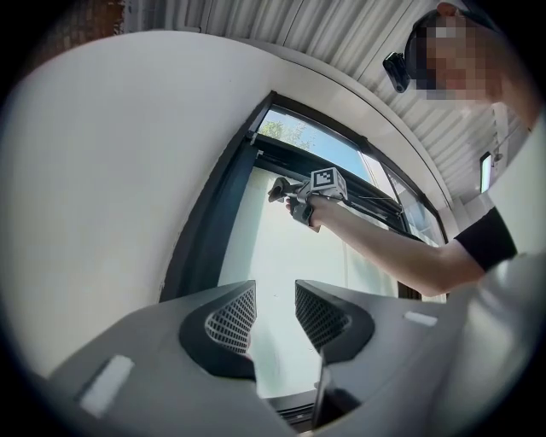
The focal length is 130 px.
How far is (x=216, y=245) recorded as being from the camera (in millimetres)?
244

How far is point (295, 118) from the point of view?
2.907ft

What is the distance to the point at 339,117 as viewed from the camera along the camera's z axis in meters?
0.911

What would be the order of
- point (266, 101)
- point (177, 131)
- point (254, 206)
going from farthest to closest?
point (266, 101) → point (254, 206) → point (177, 131)

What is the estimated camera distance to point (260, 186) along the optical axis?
452mm

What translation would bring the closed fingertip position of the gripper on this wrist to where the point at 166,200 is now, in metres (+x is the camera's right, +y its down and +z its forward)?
(-0.176, -0.080, 0.057)

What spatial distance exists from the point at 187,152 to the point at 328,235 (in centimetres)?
47.7

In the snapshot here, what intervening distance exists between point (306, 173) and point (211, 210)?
342 millimetres

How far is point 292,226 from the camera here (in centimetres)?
42.0

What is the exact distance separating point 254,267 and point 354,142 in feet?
4.631

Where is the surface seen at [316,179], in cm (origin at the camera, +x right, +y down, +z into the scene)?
(10.9, -9.7, 31.5)

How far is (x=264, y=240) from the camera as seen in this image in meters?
0.371

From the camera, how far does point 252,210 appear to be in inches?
15.76

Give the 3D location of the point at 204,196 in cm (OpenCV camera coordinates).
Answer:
(-15.8, -4.6, 26.8)

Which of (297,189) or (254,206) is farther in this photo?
(254,206)

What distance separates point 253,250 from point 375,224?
64.6cm

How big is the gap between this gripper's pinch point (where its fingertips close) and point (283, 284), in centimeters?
25.9

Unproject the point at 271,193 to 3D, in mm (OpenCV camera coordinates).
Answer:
(-9, -77, 408)

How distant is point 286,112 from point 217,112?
933 mm

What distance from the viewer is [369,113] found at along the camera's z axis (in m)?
0.794

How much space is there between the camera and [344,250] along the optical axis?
0.445m

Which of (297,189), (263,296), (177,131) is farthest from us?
(297,189)

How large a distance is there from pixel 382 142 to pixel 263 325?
1.707 metres

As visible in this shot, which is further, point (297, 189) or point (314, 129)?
point (314, 129)

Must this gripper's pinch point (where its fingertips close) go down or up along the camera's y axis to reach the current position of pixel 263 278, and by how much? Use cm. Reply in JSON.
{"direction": "down", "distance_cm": 11.1}

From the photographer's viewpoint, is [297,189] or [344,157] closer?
[297,189]

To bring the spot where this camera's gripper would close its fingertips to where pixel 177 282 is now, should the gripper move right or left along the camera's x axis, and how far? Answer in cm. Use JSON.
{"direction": "left", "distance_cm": 18.1}
